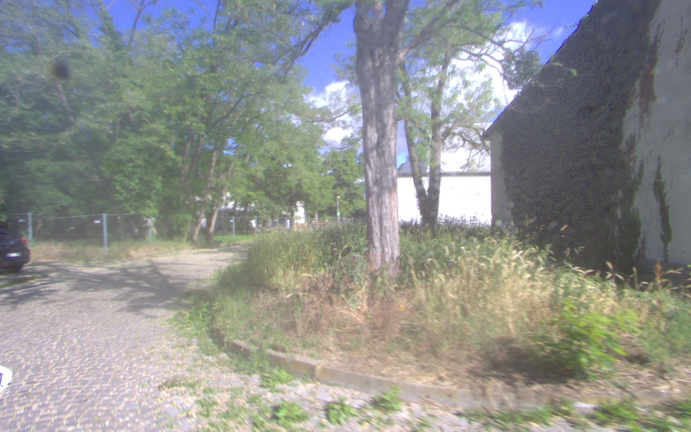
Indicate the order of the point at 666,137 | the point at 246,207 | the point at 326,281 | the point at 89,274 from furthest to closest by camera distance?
the point at 246,207, the point at 89,274, the point at 666,137, the point at 326,281

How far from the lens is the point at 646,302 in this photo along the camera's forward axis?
492 cm

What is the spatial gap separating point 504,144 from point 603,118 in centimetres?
570

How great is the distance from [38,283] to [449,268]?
1088 cm

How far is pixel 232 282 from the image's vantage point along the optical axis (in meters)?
7.60

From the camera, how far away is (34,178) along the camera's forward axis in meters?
30.6

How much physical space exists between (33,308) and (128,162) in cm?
1525

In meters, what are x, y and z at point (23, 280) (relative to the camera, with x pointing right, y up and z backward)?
(-9.36, -1.80, -10.99)

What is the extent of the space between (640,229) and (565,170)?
2247 millimetres

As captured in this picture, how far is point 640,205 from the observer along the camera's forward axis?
6709 millimetres

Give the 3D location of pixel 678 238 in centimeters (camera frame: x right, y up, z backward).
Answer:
(519, -34, -586)

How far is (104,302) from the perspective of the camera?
7.55m

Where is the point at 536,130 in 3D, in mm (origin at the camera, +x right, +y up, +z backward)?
(5184, 2225, -10273)

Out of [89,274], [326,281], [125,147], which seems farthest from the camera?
[125,147]

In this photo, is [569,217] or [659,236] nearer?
[659,236]

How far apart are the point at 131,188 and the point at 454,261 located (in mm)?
19567

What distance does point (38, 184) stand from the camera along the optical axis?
30.8 metres

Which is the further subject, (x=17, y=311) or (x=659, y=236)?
(x=17, y=311)

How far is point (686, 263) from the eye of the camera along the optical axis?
5704 millimetres

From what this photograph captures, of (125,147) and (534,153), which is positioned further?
(125,147)

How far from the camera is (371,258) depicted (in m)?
5.24

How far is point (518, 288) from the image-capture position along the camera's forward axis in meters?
4.50

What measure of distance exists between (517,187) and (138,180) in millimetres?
17849
